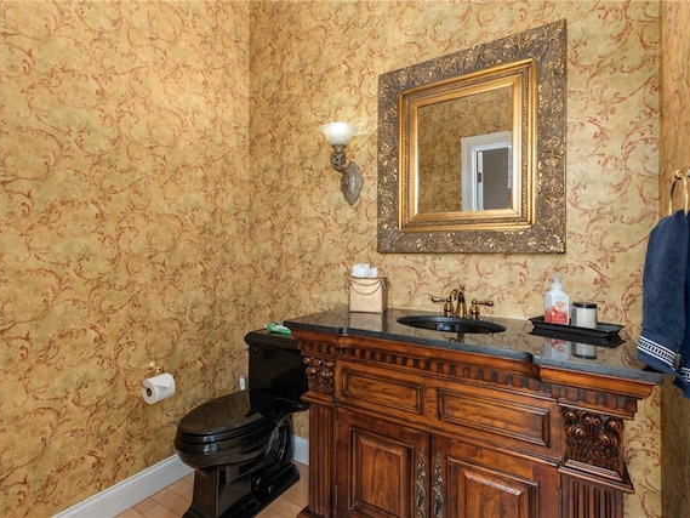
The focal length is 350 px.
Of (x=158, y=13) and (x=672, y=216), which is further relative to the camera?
(x=158, y=13)

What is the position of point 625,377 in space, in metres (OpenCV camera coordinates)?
(0.70, 0.30, 0.91)

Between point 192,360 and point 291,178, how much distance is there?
1.27m

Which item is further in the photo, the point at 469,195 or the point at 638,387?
the point at 469,195

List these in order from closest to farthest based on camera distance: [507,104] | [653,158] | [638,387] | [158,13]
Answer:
[638,387]
[653,158]
[507,104]
[158,13]

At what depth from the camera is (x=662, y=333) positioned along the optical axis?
36.1 inches

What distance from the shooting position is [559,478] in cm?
105

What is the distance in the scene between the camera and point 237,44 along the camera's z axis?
238cm

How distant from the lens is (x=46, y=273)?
151 cm

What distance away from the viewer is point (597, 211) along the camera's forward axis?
1.40 m

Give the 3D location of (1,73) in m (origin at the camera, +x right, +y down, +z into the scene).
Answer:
(-1.37, -0.74, 1.39)

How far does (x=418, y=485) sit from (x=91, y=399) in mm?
1529

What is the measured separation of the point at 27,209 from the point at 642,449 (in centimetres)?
261

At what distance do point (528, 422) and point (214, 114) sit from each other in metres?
2.29

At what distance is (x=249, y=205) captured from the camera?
2.46 meters

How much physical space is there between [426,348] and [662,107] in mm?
1203

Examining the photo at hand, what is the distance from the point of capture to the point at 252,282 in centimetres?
244

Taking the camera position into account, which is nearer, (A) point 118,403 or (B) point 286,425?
(A) point 118,403

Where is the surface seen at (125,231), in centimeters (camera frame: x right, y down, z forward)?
(-112, -14, 178)

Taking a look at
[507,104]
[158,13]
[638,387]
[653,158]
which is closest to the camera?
[638,387]

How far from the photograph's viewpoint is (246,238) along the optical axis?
8.02ft

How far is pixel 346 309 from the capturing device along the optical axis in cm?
185

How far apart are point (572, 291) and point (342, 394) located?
102 centimetres
